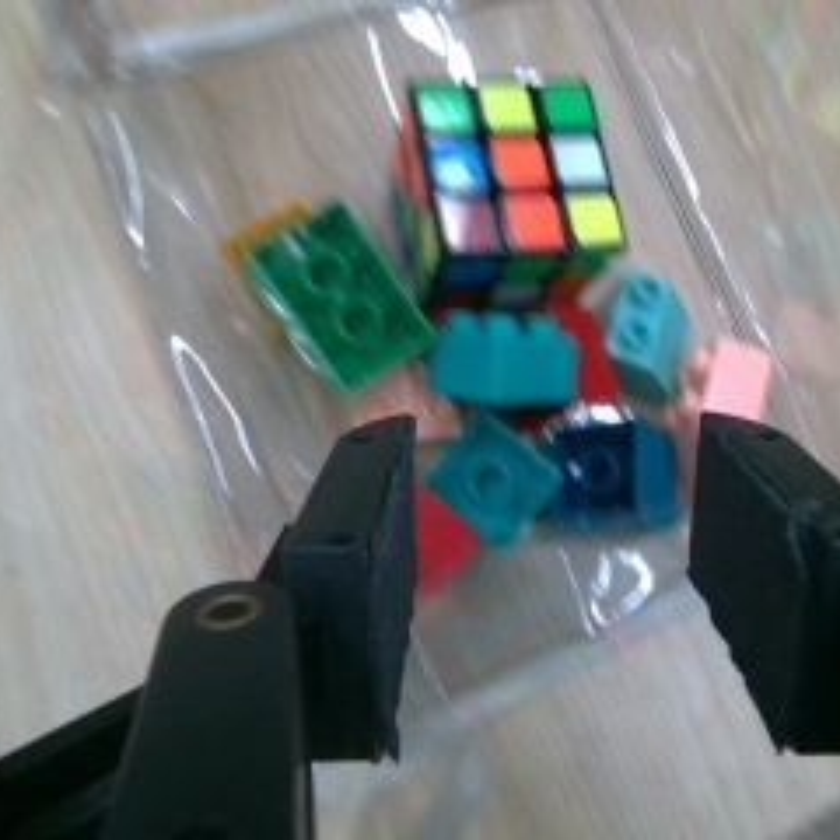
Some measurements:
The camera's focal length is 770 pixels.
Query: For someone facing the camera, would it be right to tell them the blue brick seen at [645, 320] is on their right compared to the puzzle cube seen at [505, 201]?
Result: no
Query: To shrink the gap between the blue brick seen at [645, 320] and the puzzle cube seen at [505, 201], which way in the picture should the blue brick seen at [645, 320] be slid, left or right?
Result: left
